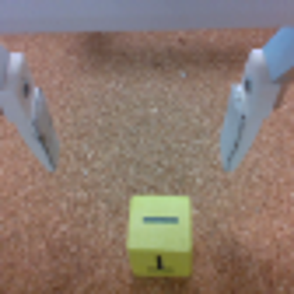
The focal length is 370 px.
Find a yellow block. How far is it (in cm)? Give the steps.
Pixel: (162, 236)
Edge pixels: (159, 197), (159, 274)
Span in pixels = 274 - 197 = 77 px
Actual span ≈ 4.4 cm
Distance = focal length * actual span / span in pixels = 370 * 4.4 / 77 = 21.1 cm
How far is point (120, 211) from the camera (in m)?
0.251
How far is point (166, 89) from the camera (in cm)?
32.7
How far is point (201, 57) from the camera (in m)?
0.352
